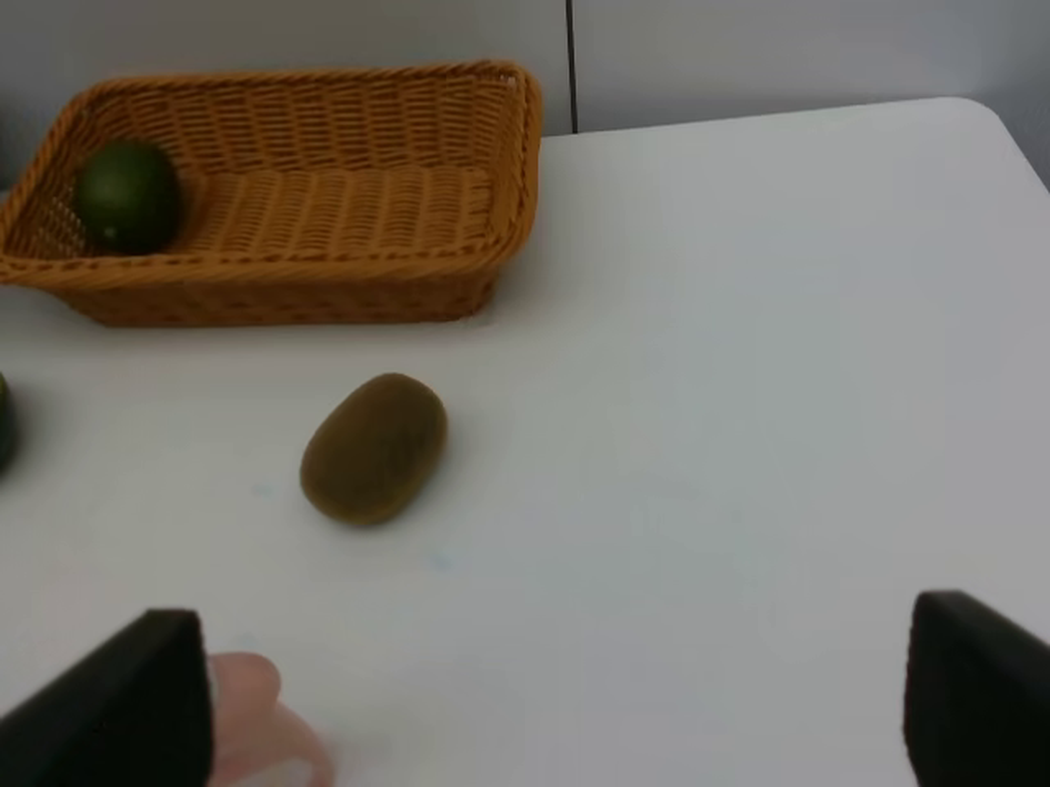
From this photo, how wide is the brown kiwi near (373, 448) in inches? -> 3.1
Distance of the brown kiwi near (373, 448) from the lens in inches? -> 17.9
